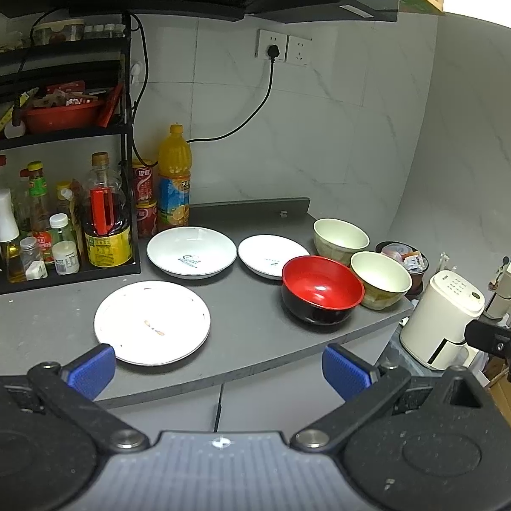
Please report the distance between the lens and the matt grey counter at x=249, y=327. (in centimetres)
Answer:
56.4 cm
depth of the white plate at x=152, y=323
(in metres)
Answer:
0.537 m
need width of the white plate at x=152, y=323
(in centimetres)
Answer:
19.7 cm
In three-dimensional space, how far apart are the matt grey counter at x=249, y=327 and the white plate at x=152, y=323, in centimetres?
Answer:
16.9 cm
